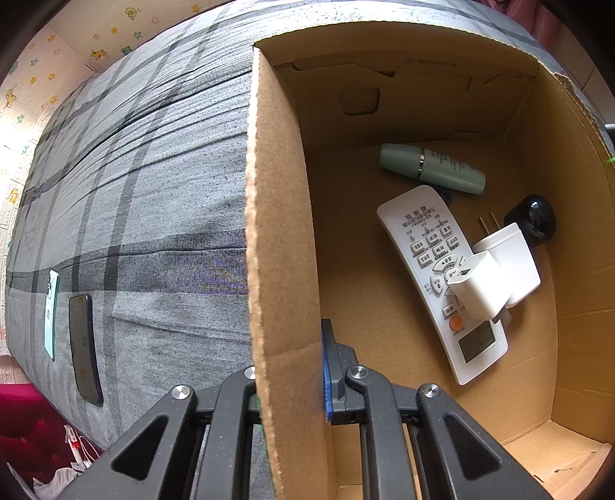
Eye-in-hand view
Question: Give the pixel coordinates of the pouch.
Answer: I don't see the pouch anywhere in the frame.

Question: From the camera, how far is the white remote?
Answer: Roughly 13 centimetres from the viewpoint.

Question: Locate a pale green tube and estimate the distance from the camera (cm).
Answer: (434, 169), 14 centimetres

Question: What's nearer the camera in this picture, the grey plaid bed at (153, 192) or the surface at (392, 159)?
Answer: The surface at (392, 159) is nearer the lens.

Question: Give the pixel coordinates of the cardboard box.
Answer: (268, 230)

